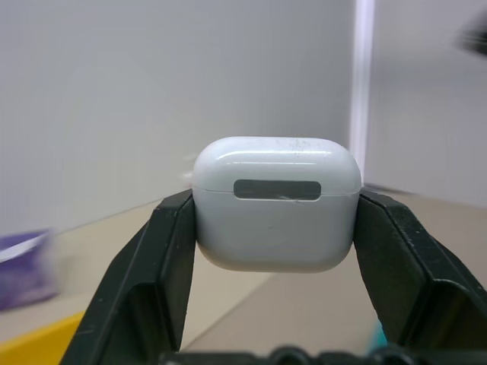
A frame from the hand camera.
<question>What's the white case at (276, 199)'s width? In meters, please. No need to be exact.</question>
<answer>Edge to edge, the white case at (276, 199) spans 0.05 m.</answer>
